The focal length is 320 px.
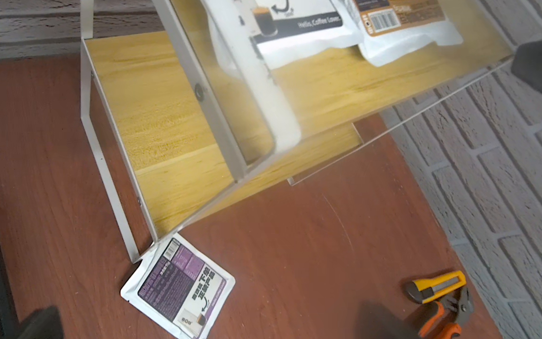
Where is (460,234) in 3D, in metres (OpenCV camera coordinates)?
(0.371, 0.117, 0.743)

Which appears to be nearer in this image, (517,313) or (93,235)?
(93,235)

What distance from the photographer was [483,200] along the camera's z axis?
69.4 cm

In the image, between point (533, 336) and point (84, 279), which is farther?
point (533, 336)

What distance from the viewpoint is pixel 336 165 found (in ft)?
2.08

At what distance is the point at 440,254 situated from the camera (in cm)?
69.6

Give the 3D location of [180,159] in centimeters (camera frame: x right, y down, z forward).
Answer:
(-8.7, -0.9, 29.3)

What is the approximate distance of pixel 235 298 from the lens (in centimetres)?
45.1

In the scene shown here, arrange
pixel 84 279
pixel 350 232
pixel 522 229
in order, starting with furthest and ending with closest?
1. pixel 522 229
2. pixel 350 232
3. pixel 84 279

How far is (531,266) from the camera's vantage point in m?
0.67

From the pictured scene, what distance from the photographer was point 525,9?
57.3cm

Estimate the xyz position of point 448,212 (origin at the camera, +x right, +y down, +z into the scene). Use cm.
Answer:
(35.3, 7.7, 74.9)

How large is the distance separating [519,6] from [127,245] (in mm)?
698

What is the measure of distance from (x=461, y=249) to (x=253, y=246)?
486 millimetres

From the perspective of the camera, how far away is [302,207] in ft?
1.84

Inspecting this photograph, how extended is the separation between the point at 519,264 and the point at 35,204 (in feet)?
2.63

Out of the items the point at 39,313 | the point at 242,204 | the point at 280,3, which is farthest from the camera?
the point at 242,204

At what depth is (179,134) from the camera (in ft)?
0.98

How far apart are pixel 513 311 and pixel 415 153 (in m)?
0.31

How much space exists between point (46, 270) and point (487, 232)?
753mm

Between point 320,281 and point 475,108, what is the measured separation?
0.42 m

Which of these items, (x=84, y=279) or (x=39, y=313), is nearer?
(x=39, y=313)

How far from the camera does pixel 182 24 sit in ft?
0.43
